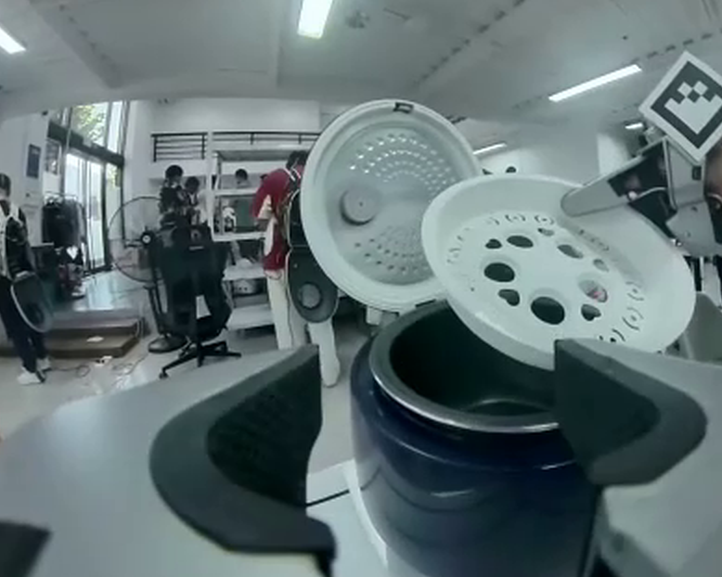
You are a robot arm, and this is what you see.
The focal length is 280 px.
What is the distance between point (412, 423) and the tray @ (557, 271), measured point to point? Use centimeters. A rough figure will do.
About 16 centimeters, straight-line.
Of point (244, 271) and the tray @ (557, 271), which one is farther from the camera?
I think point (244, 271).
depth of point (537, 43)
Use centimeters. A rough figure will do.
173 centimeters, roughly.
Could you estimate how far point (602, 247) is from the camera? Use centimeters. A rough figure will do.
The camera is 19 centimeters from point (602, 247).
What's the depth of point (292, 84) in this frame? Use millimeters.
Approximately 2765 millimeters.
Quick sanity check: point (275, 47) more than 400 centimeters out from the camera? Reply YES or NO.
NO
